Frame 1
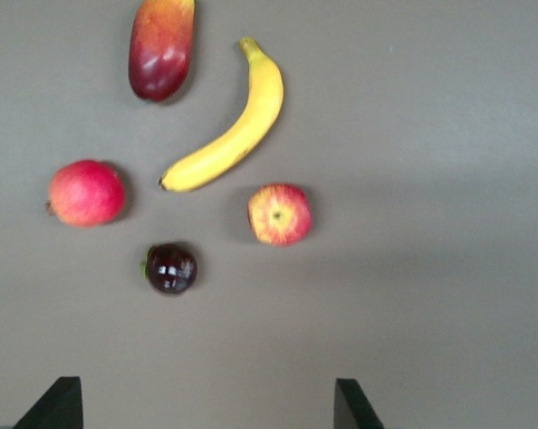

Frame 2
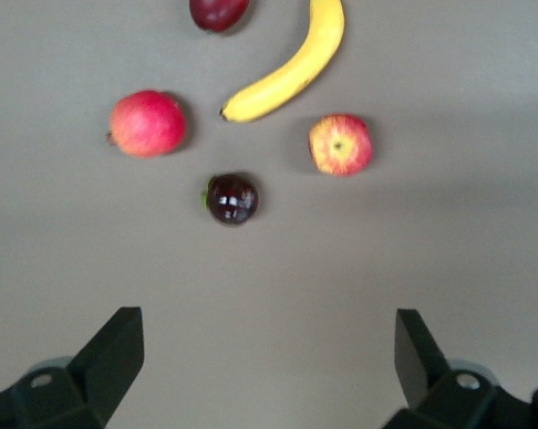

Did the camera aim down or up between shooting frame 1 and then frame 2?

down

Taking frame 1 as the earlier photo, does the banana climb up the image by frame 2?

yes

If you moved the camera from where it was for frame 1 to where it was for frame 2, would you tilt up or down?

down

